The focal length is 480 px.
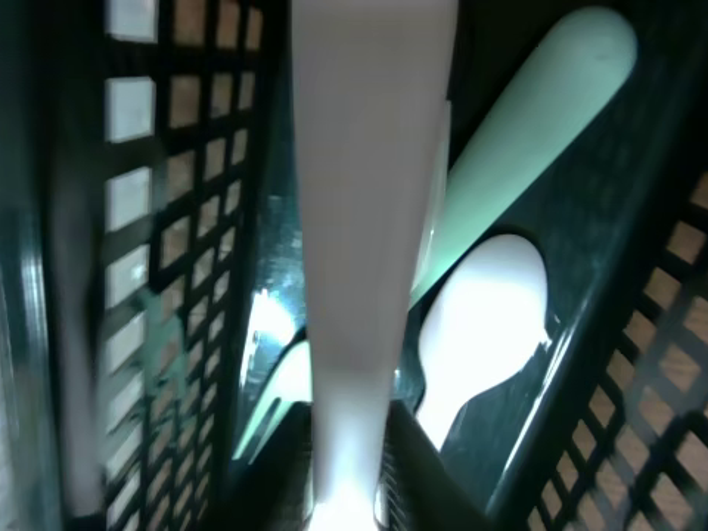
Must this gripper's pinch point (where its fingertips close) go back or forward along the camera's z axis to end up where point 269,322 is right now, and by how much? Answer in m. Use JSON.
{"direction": "forward", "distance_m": 0.044}

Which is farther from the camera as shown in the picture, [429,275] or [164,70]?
[429,275]

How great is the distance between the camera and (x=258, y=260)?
0.13 m

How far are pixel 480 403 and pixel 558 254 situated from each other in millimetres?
54

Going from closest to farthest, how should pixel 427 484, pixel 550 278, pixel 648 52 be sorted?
1. pixel 427 484
2. pixel 648 52
3. pixel 550 278

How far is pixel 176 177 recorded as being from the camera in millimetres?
87

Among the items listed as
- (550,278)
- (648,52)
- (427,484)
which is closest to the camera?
(427,484)

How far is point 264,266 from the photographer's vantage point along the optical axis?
0.13m

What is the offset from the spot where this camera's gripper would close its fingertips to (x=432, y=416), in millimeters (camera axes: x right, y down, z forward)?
(27, 13, 56)

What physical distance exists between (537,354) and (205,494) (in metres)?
0.12

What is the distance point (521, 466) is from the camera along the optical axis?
0.527 ft

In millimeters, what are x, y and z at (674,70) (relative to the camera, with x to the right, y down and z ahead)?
(75, -46, 113)

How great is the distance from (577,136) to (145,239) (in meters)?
0.10

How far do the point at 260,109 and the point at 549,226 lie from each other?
0.08m

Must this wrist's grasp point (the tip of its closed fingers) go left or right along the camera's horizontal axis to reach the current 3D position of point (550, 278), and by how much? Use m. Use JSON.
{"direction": "right", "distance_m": 0.057}

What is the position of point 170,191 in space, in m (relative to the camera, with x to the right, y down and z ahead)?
(-0.034, -0.014, 0.087)

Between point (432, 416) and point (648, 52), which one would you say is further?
point (432, 416)

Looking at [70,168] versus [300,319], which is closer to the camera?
[70,168]

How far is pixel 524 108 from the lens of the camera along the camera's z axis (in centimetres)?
11.3

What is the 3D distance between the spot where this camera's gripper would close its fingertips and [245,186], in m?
0.06

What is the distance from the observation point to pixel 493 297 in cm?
13.5

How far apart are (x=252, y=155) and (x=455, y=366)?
0.08m

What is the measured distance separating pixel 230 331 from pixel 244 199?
0.04m

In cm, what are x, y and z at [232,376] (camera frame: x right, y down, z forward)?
(-3.8, 3.4, 14.7)

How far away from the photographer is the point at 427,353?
0.14 metres

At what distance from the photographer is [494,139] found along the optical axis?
116mm

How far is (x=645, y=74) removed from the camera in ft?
0.37
